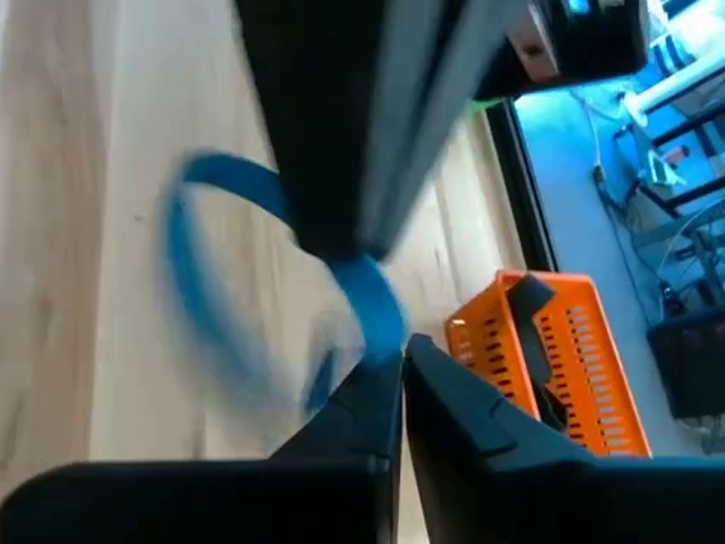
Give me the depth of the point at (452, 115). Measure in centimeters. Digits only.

7.5

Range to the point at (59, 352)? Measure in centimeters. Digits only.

18.3

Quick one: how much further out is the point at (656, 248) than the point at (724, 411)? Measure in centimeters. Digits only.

65.5

